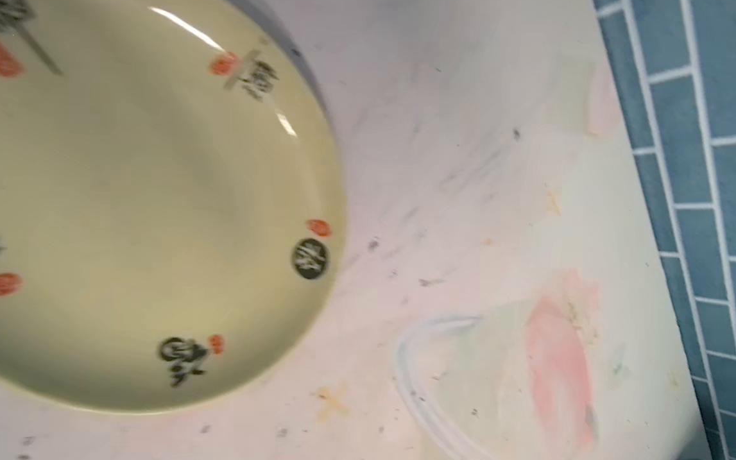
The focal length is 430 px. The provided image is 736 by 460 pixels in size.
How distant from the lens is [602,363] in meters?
0.38

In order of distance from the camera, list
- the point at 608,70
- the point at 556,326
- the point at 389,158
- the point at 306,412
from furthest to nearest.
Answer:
the point at 608,70, the point at 556,326, the point at 389,158, the point at 306,412

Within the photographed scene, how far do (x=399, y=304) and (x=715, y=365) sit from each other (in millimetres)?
500

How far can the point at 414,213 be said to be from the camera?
0.26 meters

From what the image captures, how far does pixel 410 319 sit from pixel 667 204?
1.040ft

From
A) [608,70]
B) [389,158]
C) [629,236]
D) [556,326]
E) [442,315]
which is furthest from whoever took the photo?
[629,236]

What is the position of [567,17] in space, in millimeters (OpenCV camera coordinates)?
(151, -146, 335)

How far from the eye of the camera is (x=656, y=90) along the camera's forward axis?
1.190ft

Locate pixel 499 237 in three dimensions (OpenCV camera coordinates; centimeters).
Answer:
(9.4, 0.7, 29.9)

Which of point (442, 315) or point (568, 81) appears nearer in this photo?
point (442, 315)

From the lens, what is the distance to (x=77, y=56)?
18.2cm

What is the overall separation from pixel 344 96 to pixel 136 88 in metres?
0.09

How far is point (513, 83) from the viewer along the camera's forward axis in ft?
1.00

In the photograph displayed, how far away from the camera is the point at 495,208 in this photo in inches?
11.68

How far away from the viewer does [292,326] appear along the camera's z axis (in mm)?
211

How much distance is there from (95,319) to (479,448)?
0.812 feet

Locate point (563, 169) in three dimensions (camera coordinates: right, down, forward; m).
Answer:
(0.156, -0.043, 0.338)

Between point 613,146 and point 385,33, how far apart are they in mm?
247

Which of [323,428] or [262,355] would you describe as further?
[323,428]

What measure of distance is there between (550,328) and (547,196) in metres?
0.10

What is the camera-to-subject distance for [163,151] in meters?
0.20

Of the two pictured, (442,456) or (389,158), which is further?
(442,456)

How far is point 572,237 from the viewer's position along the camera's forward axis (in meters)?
0.35
